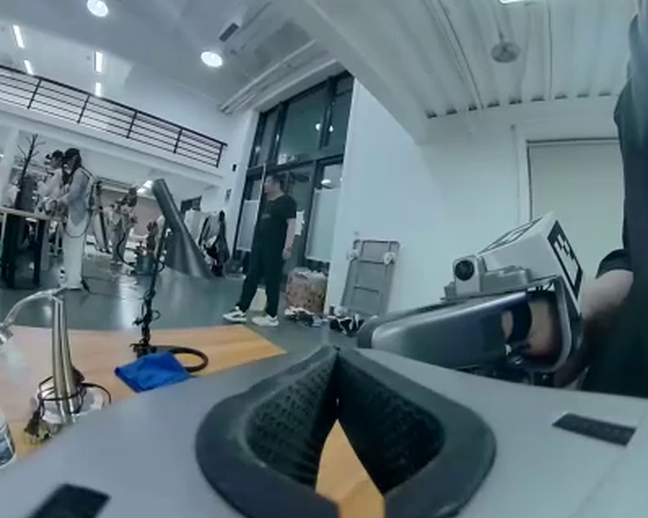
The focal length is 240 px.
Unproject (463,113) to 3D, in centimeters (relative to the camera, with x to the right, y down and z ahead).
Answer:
(155.5, -160.2, 221.2)

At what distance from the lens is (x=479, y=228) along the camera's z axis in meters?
2.259

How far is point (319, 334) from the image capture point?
2678 mm

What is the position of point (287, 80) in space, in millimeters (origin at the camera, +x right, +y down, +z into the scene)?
(-780, -3589, 4199)

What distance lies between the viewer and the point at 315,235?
164.48 inches

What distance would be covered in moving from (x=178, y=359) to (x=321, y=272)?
3224mm

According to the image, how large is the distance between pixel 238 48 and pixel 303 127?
2.084 meters

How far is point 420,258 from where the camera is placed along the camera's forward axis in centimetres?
264.7

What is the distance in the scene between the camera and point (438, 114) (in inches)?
96.00

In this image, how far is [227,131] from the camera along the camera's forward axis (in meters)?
5.631

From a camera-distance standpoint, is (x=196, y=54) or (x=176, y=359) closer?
(x=176, y=359)

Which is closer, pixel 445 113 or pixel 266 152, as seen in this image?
pixel 445 113

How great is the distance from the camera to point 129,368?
20.60 inches

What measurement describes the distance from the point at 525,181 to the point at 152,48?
6.609m

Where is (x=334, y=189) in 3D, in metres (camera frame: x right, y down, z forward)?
(0.174, -1.158, 3.988)

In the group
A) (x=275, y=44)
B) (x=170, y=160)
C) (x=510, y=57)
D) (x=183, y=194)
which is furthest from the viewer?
(x=183, y=194)

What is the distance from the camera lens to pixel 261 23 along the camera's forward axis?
3.018m

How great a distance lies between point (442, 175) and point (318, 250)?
7.491 feet

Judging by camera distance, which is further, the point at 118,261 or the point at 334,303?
the point at 118,261

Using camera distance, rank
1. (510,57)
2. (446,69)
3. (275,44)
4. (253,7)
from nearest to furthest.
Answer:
(510,57)
(446,69)
(253,7)
(275,44)

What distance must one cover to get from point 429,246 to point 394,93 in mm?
1644

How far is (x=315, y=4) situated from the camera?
1093 millimetres

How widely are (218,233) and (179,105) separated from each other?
10.521 ft
